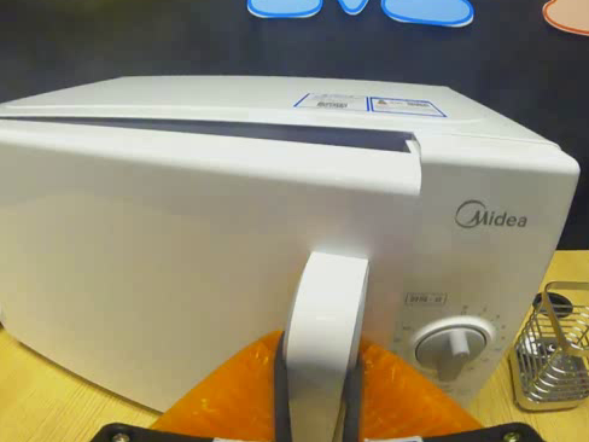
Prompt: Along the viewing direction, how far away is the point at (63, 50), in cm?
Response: Maybe 57.4cm.

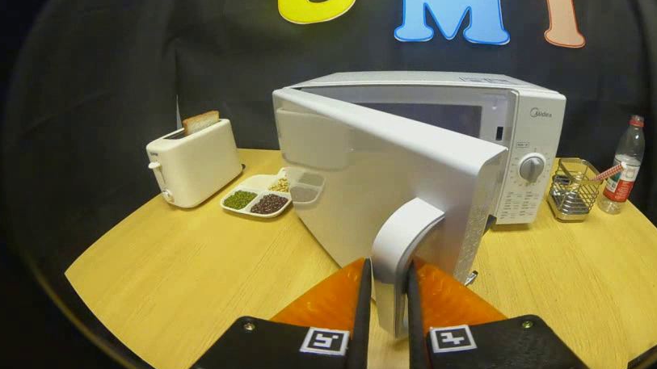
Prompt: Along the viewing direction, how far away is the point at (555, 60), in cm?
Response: Maybe 46.2cm.

